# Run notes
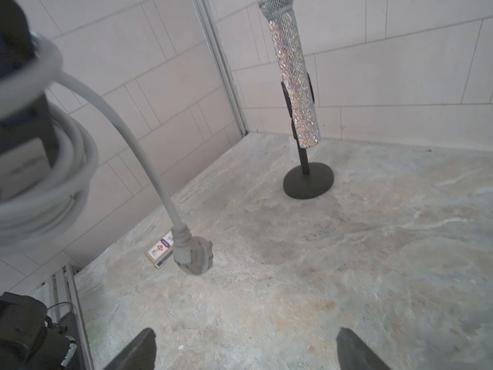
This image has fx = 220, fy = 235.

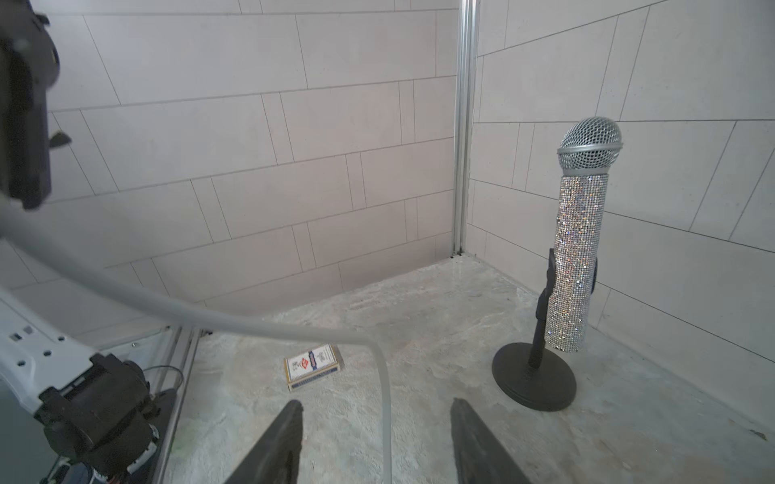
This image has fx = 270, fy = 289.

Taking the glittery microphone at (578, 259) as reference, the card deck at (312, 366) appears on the left side in the photo.
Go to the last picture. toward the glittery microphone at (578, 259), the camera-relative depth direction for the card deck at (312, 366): closer
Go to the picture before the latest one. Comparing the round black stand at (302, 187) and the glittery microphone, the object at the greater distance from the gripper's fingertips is the round black stand.
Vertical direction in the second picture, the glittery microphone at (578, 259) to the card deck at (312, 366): down.
